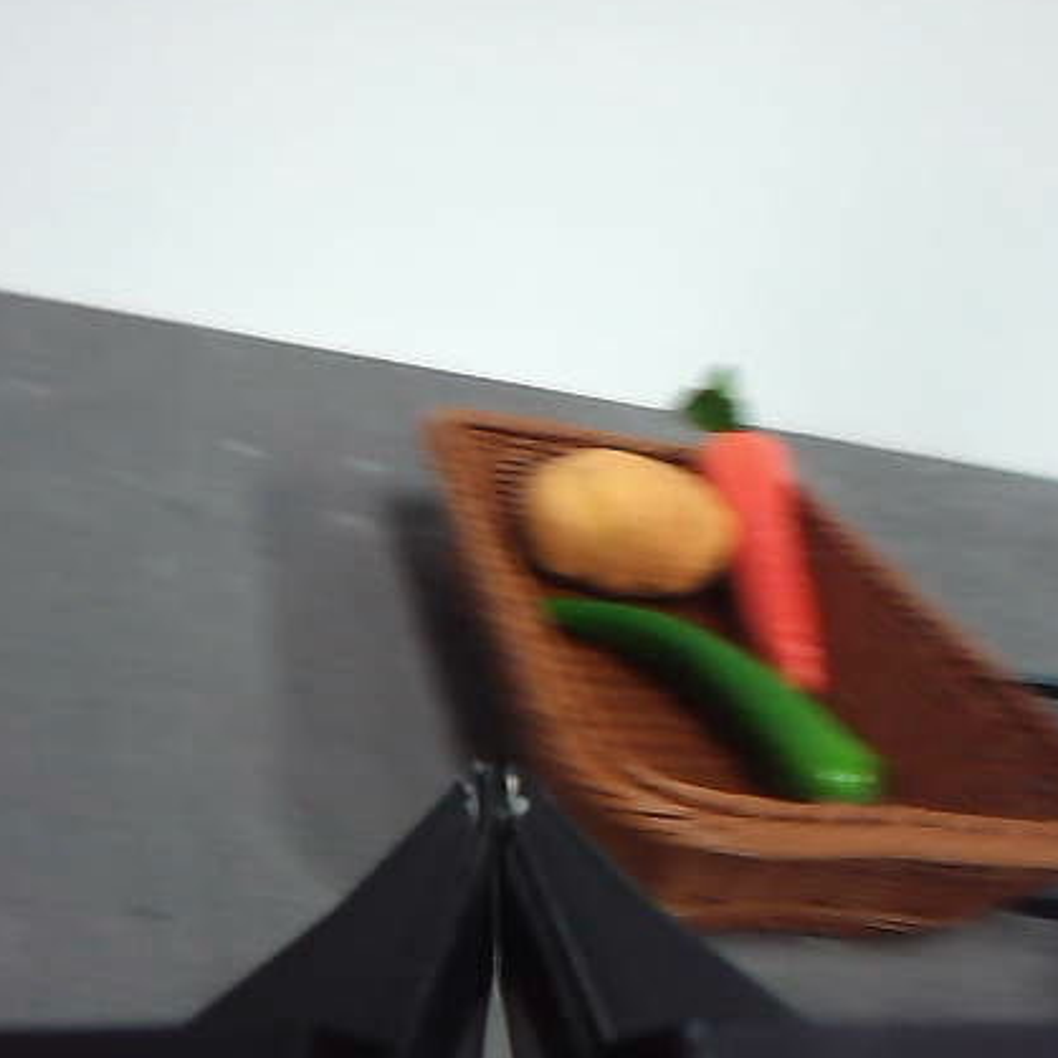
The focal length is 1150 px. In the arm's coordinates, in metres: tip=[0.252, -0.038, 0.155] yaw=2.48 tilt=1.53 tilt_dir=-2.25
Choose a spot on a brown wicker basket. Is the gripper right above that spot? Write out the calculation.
Brown wicker basket: pixel (980, 839)
Spot straight below the gripper: below the picture
Error right in the picture: about 0.158 m
Error up in the picture: about 0.150 m
Picture right, in the arm's axes = (cos(yaw), sin(yaw)) = (cos(2.48), sin(2.48)) = (-0.789, 0.614)
Picture up, in the arm's axes = (-sin(yaw), cos(yaw)) = (-0.614, -0.789)
Move = error right * picture right + error up * picture up = 0.158 * (-0.789, 0.614) + 0.150 * (-0.614, -0.789) = (-0.217, -0.021) m
New position = tip + move = (0.252, -0.038) + (-0.217, -0.021) = (0.035, -0.059) m
Distance to move = sqrt((-0.217)^2 + (-0.021)^2) = 0.218 m
Lined up (within 0.02 m)? 0.218 >= 0.02, so no
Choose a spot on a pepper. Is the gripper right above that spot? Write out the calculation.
Pepper: pixel (722, 692)
Spot straight below the gripper: below the picture
Error right in the picture: about 0.113 m
Error up in the picture: about 0.252 m
Picture right, in the arm's axes = (cos(yaw), sin(yaw)) = (cos(2.48), sin(2.48)) = (-0.789, 0.614)
Picture up, in the arm's axes = (-sin(yaw), cos(yaw)) = (-0.614, -0.789)
Move = error right * picture right + error up * picture up = 0.113 * (-0.789, 0.614) + 0.252 * (-0.614, -0.789) = (-0.244, -0.129) m
New position = tip + move = (0.252, -0.038) + (-0.244, -0.129) = (0.008, -0.167) m
Distance to move = sqrt((-0.244)^2 + (-0.129)^2) = 0.276 m
Lined up (within 0.02 m)? 0.276 >= 0.02, so no
